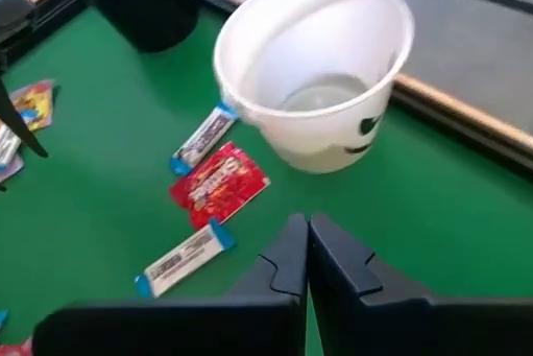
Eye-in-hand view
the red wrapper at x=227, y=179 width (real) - 7.9 cm
